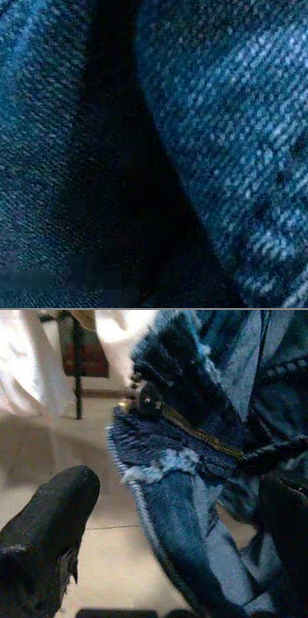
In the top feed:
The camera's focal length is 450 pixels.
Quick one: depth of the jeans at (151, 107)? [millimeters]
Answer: around 59 mm
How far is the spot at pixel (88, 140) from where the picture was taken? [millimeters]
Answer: around 65 mm
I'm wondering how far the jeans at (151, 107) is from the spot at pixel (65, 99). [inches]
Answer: around 0.5 in
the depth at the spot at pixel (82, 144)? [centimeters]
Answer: around 6.6 cm
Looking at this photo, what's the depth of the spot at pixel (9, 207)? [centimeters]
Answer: around 7.1 cm
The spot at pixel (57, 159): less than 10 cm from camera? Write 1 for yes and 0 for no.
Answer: 1
